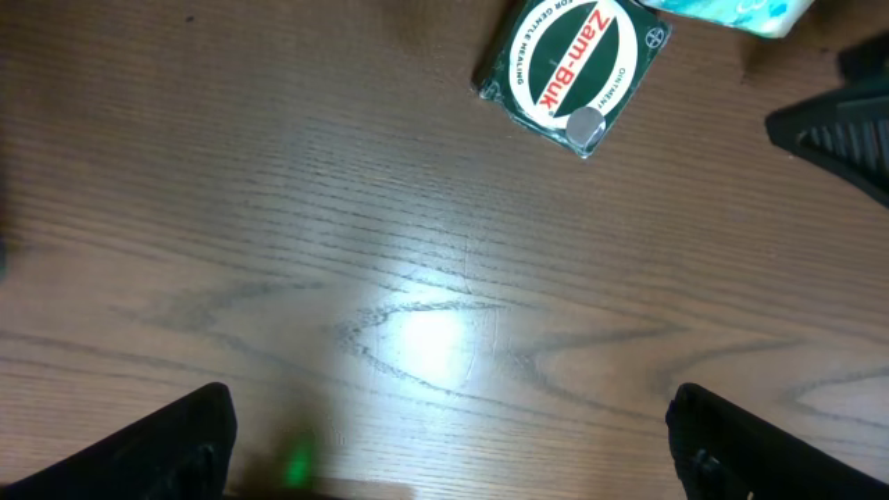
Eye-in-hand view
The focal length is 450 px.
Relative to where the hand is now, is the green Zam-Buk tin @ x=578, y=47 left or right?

right

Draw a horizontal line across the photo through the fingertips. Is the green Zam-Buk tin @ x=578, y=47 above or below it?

above

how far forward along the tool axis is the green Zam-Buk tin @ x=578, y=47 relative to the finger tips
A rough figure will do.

around 13 cm

